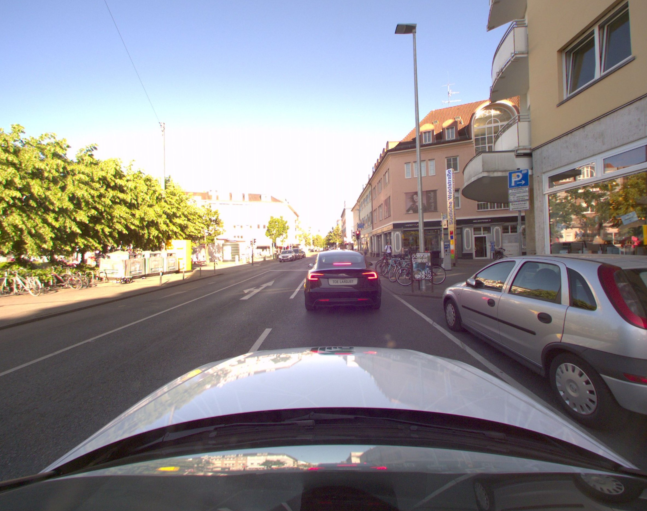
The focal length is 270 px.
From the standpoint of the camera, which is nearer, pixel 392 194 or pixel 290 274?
pixel 290 274

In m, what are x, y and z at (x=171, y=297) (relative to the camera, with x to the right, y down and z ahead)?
(-5.52, 1.49, 9.82)

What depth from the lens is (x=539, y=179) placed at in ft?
26.6

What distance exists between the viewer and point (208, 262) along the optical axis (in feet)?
113

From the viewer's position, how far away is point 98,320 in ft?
21.7

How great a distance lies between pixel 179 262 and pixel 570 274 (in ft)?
71.1

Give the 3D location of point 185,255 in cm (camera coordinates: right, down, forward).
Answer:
(-1017, -4, 1983)

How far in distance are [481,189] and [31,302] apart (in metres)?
17.3

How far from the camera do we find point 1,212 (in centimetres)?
988

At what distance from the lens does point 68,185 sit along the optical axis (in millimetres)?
12238

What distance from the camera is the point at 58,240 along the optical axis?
12.7 metres

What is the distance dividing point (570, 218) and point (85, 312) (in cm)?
1476

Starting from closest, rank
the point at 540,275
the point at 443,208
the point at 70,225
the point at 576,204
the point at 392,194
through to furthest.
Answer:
the point at 540,275 < the point at 576,204 < the point at 70,225 < the point at 443,208 < the point at 392,194

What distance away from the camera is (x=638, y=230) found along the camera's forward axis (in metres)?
5.72

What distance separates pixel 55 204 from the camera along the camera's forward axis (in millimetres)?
11421

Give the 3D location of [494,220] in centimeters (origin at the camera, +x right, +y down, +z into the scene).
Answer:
(1555, -318, 2364)

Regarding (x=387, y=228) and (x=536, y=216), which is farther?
(x=387, y=228)

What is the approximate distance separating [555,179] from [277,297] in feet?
30.6

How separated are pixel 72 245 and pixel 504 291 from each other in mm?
17562

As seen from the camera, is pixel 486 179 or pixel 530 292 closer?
pixel 530 292

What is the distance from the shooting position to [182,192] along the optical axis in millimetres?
22196

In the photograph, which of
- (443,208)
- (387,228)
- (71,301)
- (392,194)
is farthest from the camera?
(387,228)

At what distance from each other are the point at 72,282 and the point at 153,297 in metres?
5.29
